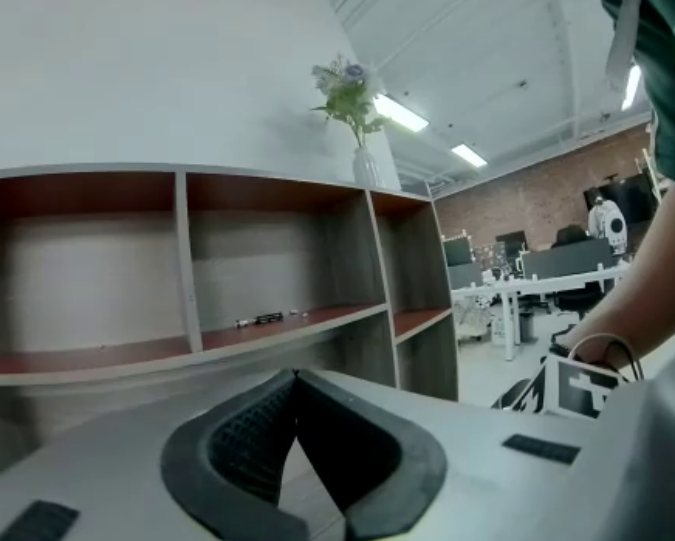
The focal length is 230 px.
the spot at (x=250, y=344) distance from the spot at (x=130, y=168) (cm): 22.8
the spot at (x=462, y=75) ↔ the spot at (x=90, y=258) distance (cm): 234.1
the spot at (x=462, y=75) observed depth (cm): 143.1
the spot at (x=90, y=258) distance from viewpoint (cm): 20.3
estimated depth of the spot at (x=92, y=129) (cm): 19.7
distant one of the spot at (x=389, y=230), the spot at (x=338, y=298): spot at (x=389, y=230)
